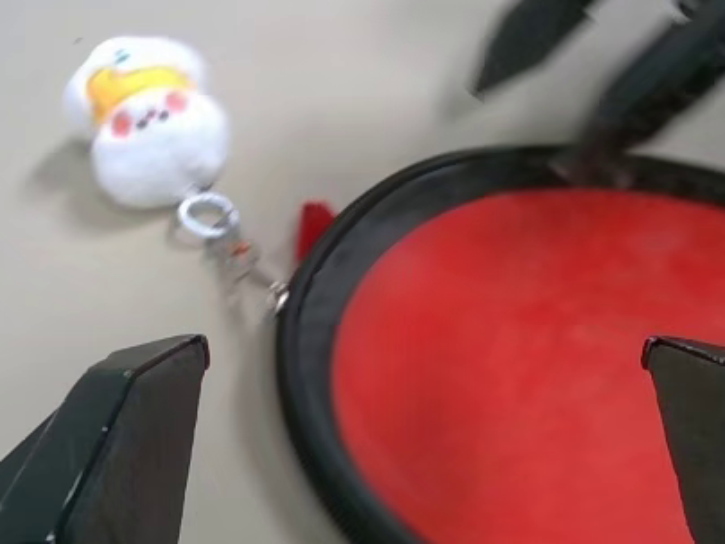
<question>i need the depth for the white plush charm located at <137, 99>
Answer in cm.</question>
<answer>approximately 25.7 centimeters</answer>
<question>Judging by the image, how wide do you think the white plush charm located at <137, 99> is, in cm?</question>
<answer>approximately 4.6 centimeters</answer>
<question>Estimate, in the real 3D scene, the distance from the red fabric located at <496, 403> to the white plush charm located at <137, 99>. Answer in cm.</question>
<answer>approximately 16.7 centimeters</answer>
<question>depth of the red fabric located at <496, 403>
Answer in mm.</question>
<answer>approximately 209 millimeters</answer>
